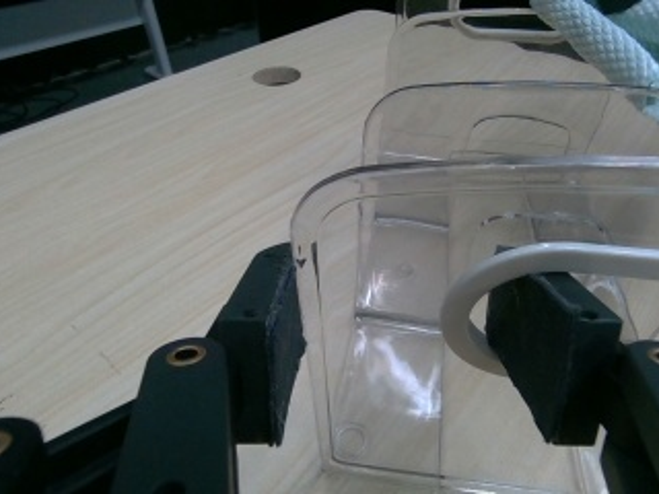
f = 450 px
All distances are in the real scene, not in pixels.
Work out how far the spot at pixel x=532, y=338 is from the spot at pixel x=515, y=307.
8 mm
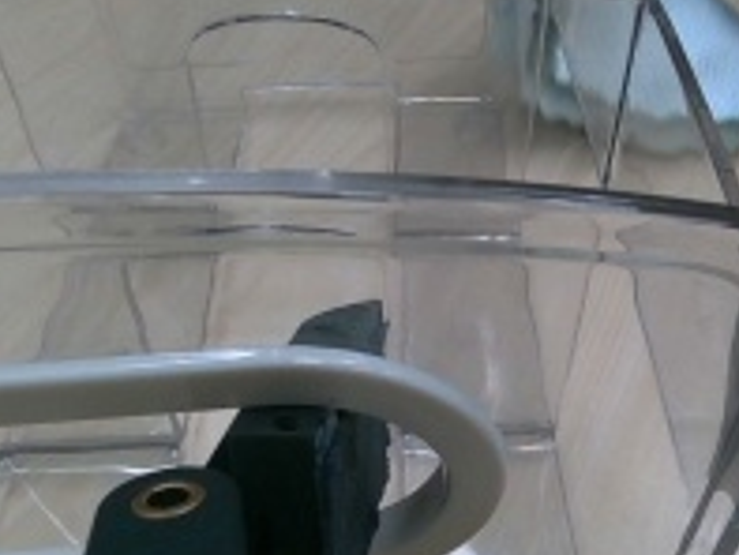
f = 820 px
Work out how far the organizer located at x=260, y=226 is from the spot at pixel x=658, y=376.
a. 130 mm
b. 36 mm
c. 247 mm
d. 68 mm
b
